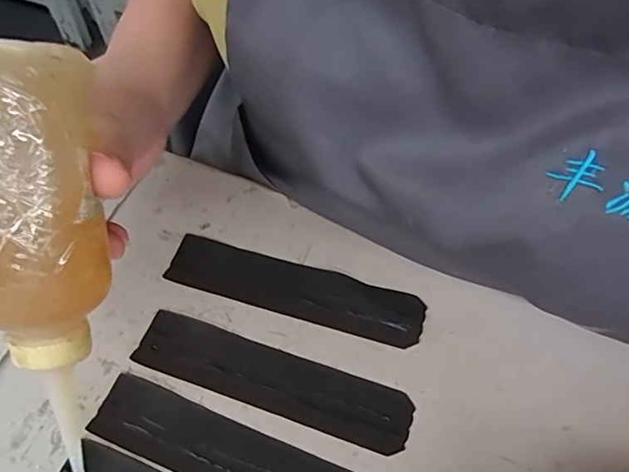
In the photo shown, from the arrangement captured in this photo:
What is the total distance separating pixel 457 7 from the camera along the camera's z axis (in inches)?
7.37

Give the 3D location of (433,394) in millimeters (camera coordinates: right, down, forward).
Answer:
(58, 78, 249)

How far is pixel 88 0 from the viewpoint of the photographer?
1.585 m

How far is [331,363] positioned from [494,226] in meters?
0.105

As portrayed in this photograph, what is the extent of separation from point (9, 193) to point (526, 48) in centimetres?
17.5

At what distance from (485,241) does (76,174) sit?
0.502 feet

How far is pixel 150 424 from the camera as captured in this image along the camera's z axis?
9.45 inches

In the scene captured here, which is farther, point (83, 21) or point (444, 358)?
point (83, 21)

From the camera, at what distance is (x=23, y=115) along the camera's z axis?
164 mm

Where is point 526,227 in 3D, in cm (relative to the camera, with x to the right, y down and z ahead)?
(7.8, -0.2, 19.8)

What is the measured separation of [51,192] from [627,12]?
0.183 meters

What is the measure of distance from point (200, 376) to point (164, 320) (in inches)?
1.49

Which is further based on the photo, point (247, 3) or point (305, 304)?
point (305, 304)

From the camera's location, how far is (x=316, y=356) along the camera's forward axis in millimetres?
260

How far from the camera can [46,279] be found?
17.8 centimetres

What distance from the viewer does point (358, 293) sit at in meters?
0.281

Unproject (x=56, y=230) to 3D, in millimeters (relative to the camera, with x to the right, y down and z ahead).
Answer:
(-88, -1, 176)

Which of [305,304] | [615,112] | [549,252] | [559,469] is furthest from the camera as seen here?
[305,304]

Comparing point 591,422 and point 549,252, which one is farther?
point 591,422

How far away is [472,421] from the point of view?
24.3 cm

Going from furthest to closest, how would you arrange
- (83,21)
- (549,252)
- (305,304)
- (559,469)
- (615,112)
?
(83,21)
(305,304)
(559,469)
(549,252)
(615,112)

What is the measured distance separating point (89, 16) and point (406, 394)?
1.680m

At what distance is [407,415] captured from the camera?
0.800 ft
